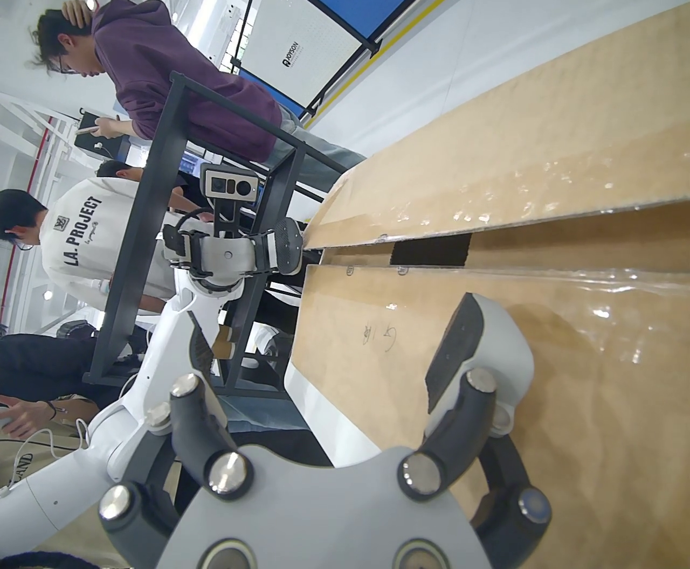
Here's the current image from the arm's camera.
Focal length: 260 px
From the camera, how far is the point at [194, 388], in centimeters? I'd estimate 7.7 centimeters.
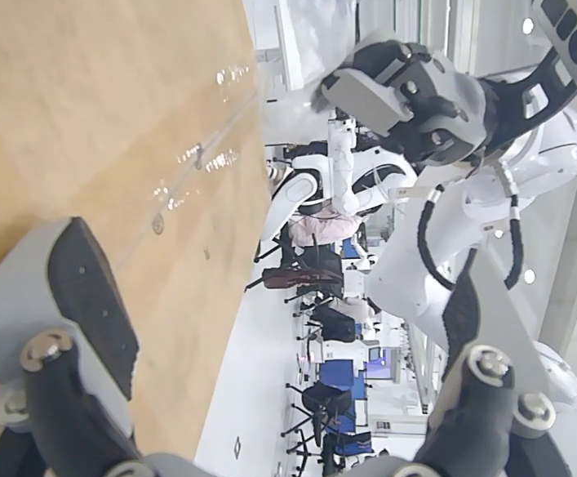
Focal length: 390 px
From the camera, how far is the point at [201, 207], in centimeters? I'd estimate 21.2 centimeters.
